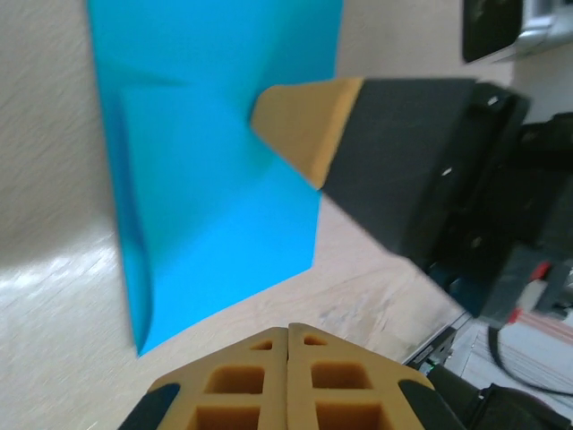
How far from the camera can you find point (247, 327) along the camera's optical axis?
0.564 ft

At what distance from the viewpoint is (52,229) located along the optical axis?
0.316ft

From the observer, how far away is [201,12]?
0.104 m

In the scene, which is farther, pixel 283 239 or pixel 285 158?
pixel 283 239

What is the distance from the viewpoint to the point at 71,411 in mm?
120

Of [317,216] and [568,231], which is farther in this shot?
[317,216]

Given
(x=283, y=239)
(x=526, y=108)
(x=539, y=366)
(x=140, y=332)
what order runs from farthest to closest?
(x=539, y=366), (x=283, y=239), (x=140, y=332), (x=526, y=108)

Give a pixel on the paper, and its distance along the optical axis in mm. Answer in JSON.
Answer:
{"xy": [216, 171], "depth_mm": 127}

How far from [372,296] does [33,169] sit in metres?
0.233

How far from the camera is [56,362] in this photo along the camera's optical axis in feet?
0.362

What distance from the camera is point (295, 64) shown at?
135mm

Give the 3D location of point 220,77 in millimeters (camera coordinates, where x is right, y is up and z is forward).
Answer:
(-21, 45, 116)

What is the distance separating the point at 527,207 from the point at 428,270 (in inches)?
1.48

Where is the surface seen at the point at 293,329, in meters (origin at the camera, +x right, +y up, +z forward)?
(0.003, -0.029, 0.087)

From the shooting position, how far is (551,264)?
97 mm

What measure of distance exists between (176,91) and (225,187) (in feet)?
0.128

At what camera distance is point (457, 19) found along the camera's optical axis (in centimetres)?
21.0
